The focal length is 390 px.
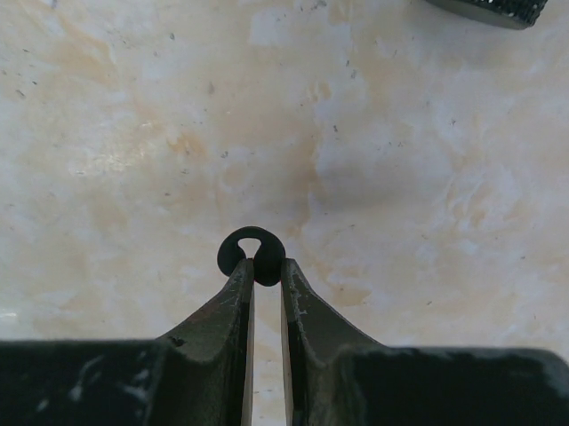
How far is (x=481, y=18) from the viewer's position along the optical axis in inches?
5.28

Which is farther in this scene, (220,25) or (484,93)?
(484,93)

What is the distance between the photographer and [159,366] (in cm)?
3.7

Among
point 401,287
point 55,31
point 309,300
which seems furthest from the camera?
point 401,287

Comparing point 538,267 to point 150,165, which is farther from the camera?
point 538,267

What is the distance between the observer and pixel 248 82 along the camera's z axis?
0.15 metres

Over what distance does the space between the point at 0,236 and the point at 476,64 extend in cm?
21.5

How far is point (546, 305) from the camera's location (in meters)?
0.22

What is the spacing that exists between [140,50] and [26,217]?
0.294 ft

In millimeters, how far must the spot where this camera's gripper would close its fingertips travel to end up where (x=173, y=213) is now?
53

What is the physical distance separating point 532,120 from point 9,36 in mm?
208

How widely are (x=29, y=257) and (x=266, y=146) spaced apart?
4.74 inches

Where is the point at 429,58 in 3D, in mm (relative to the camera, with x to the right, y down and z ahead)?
(57, -61, 151)

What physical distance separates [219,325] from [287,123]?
0.317ft

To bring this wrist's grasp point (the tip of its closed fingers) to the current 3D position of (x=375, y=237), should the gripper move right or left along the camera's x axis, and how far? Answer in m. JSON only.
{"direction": "right", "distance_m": 0.050}

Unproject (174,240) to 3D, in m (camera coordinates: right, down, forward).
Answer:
(-0.051, 0.013, 0.177)

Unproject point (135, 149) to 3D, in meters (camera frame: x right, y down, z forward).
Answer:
(-0.061, -0.026, 0.155)

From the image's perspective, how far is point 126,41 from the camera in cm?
13.6

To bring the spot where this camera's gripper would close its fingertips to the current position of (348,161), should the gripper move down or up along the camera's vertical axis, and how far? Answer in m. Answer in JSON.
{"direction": "up", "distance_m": 0.044}

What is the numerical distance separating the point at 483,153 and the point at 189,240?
0.456ft

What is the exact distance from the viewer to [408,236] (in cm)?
19.0

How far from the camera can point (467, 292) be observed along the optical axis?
212 mm

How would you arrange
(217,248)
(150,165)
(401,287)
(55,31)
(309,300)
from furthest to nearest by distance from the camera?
(401,287), (217,248), (150,165), (55,31), (309,300)

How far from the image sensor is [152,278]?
0.611 feet

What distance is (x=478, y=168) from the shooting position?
176 millimetres

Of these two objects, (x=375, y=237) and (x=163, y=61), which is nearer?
(x=163, y=61)

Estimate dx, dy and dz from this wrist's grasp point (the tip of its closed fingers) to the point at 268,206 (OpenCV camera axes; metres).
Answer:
(-0.002, -0.024, 0.025)
